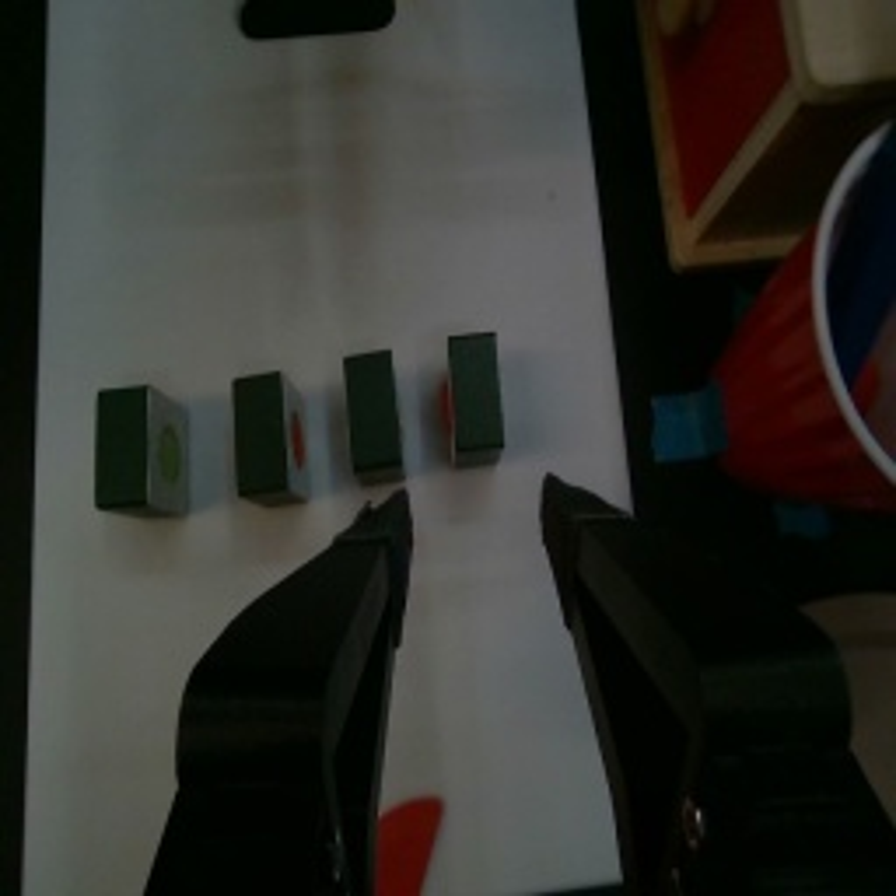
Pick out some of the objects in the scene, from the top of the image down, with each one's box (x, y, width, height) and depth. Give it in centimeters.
1. white cutting board: [24, 0, 606, 896]; 26.8 cm
2. red wooden box: [637, 0, 259, 266]; 20.6 cm
3. red plastic cup: [714, 130, 182, 381]; 18.6 cm
4. green rectangular block: [448, 332, 56, 137]; 22.2 cm
5. green rectangular block: [343, 350, 59, 133]; 21.8 cm
6. green rectangular block: [231, 371, 81, 137]; 21.5 cm
7. green rectangular block: [94, 385, 95, 129]; 21.4 cm
8. red plastic object: [374, 798, 70, 98]; 22.9 cm

